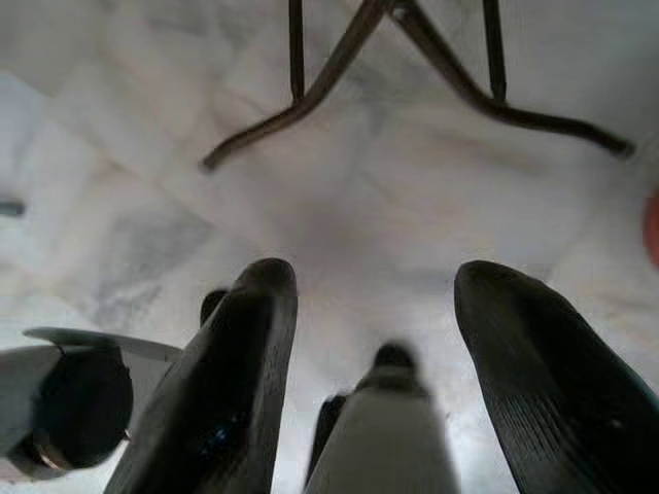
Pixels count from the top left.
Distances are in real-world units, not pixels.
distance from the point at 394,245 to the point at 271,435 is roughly 57.6cm
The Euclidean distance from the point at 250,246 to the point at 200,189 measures 13.6cm.
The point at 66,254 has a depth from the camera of 73.2cm.
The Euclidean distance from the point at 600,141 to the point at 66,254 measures 85.8cm.
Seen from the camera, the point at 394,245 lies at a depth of 63.2cm.
